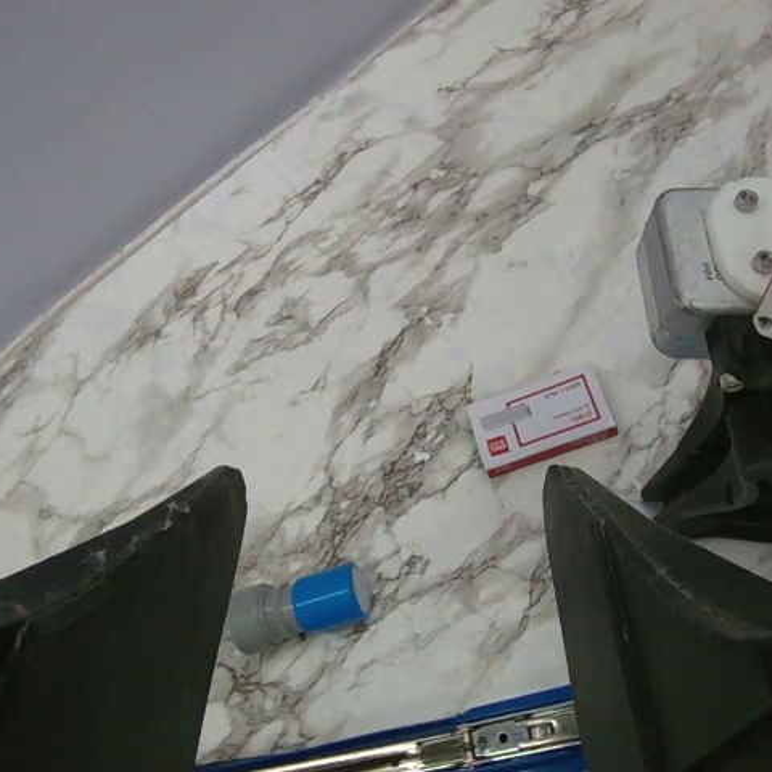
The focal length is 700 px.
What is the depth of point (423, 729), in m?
0.291
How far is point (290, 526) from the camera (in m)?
0.382
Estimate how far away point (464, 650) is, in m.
0.323
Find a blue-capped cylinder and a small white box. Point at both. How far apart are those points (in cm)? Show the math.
Blue-capped cylinder: at (322, 602), depth ~ 32.9 cm
Small white box: at (546, 418), depth ~ 35.1 cm
Gap across the image ~ 13.9 cm
Depth gap = 35.1 - 32.9 = 2.2 cm
Total distance = sqrt(gap across the image**2 + depth gap**2) = sqrt(13.9**2 + 2.2**2) = 14.1 cm
